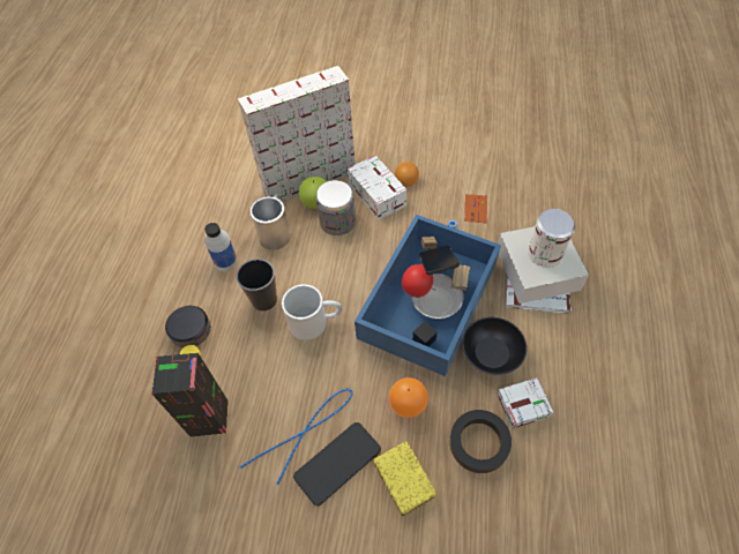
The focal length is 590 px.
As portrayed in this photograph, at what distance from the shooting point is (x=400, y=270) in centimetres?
130.2

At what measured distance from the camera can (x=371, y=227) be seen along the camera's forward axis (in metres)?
1.37

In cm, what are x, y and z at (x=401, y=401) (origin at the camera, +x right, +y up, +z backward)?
(5.9, -22.8, -107.2)

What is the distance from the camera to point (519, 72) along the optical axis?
1.67 metres

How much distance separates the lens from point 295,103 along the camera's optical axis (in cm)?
121.8

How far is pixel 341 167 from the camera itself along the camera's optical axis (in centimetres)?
143.1

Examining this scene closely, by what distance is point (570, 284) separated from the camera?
121.0 cm

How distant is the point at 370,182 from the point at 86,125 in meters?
0.81

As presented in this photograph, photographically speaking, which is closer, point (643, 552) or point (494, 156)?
point (643, 552)

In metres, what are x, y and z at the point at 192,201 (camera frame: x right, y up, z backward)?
(-0.426, 0.183, -1.436)

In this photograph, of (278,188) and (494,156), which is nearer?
(278,188)

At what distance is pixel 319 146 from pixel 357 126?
0.26 meters

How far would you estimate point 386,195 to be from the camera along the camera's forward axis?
1.35 m

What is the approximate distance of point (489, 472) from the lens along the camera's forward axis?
1055mm

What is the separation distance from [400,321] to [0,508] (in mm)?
792

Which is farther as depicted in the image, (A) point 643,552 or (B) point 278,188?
(B) point 278,188

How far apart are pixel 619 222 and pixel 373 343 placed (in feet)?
2.18

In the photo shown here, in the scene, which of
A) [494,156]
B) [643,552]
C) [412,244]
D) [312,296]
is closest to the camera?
[643,552]

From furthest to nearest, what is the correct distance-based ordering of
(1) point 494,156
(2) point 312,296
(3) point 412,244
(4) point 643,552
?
(1) point 494,156
(3) point 412,244
(2) point 312,296
(4) point 643,552

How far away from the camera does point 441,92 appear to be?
5.350ft

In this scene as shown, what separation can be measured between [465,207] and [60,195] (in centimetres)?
98.1

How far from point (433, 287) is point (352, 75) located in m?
0.75

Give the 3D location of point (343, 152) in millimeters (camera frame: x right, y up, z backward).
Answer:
(-61, 295, -1395)
